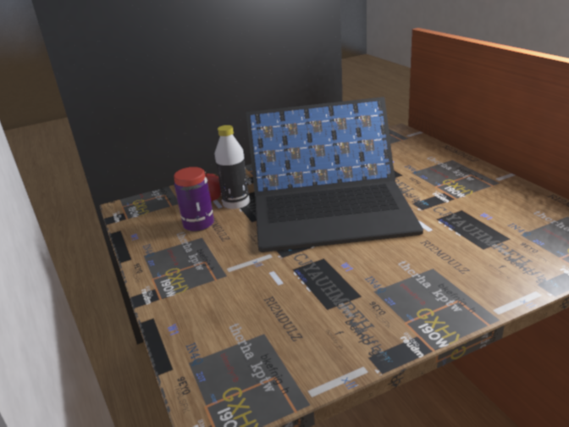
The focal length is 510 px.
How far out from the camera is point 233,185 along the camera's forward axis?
3.568 feet

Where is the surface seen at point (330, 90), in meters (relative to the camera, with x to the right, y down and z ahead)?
(0.154, -0.412, 1.720)

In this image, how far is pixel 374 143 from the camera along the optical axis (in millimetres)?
1147

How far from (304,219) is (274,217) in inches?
2.43

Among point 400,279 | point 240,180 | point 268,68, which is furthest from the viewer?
point 268,68

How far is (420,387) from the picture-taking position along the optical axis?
1.570 m

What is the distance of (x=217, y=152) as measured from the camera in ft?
3.497

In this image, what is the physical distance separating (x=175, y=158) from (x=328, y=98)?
0.550 meters

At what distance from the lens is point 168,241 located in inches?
40.32

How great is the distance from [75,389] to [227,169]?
51.3 cm

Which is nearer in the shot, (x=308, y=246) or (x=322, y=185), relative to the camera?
(x=308, y=246)

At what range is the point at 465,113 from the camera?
1274 millimetres

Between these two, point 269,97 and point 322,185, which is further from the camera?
point 269,97

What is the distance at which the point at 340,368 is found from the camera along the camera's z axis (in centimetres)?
70.5

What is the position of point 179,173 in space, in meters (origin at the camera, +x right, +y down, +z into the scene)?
(-0.209, -0.080, 1.013)

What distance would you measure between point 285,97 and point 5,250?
1.129m

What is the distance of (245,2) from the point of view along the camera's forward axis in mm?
1473
